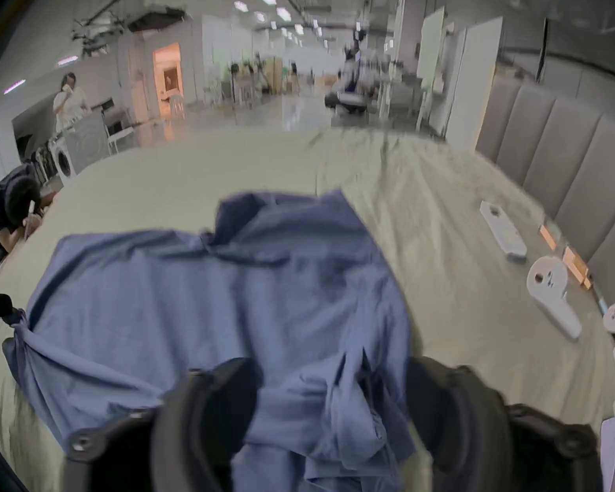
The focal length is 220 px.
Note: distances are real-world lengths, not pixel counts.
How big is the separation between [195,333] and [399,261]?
0.24m

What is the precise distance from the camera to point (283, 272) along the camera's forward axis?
9.62 inches

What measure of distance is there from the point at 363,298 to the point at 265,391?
12.7 centimetres

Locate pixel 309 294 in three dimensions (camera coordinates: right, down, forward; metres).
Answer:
(0.002, 0.050, 0.225)

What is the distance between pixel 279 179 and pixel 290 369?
34.3 centimetres

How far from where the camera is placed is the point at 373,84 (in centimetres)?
325.2

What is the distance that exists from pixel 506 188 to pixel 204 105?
7225 millimetres

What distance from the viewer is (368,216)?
0.33m

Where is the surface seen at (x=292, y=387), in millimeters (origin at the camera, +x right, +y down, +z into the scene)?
(-15, 112, 155)

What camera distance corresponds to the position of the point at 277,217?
0.910 feet

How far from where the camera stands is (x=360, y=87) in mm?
3177

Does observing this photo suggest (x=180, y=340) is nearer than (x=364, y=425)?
No

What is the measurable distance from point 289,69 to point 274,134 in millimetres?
6432

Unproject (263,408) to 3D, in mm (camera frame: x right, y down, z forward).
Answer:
(-39, 126, 144)

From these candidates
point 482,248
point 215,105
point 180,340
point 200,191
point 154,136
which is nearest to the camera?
point 180,340

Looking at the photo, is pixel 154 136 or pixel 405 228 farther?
pixel 154 136

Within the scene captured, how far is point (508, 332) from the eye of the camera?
17.4 centimetres

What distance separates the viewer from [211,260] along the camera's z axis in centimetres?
26.1

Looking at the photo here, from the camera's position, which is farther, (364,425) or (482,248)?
(482,248)

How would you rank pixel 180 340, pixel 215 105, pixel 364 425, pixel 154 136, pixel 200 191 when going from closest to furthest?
pixel 364 425, pixel 180 340, pixel 200 191, pixel 154 136, pixel 215 105

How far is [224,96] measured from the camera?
516.5 cm

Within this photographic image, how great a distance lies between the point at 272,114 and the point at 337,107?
114.0 centimetres

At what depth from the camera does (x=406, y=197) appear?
14.64 inches
